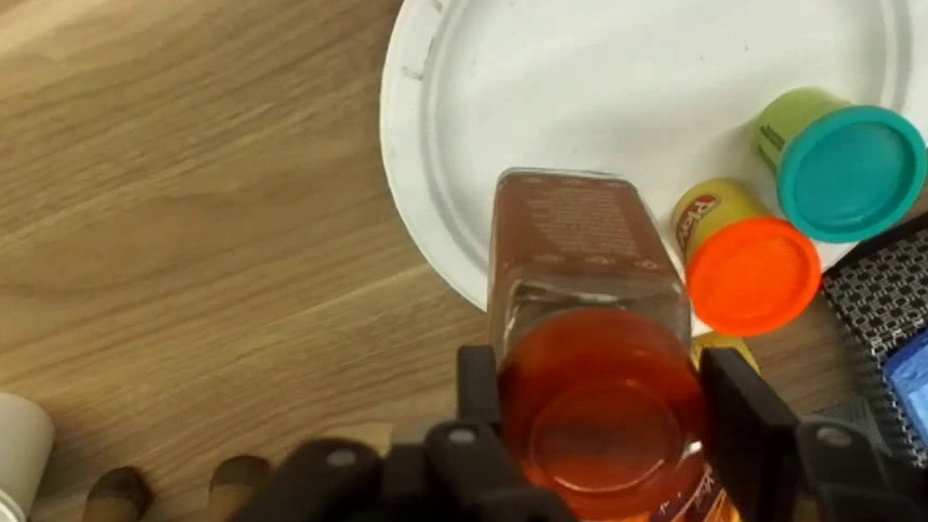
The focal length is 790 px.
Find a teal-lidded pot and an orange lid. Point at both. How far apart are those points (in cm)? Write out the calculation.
Teal-lidded pot: pixel (845, 152), depth ≈ 28.5 cm
Orange lid: pixel (753, 274), depth ≈ 30.8 cm
Difference across the image ≈ 5.0 cm
Depth difference = 30.8 - 28.5 = 2.3 cm
Distance = √(difference across the image² + depth difference²) = √(5.0² + 2.3²) = 5.5 cm
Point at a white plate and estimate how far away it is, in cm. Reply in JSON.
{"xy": [618, 16], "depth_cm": 30.3}
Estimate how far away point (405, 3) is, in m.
0.28
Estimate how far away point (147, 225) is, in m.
0.35
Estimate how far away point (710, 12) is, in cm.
30.3
